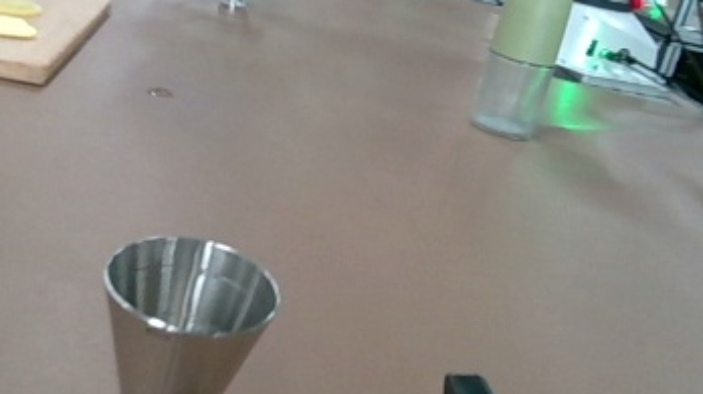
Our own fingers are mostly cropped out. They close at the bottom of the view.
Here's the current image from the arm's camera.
**How far is the jigger from where the fingertips are? Answer in a sentence.**
That's about 2.4 inches.

